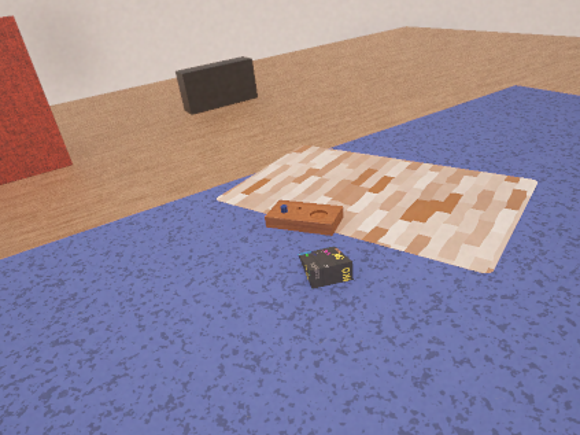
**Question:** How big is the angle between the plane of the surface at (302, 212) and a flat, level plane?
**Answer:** 0°.

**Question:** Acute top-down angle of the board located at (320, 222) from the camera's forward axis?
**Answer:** 63°.

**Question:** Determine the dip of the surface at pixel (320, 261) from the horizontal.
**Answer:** 19°.

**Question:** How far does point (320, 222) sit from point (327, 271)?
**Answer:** 0.107 metres.

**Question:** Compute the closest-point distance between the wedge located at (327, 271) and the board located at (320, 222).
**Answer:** 0.024 metres.

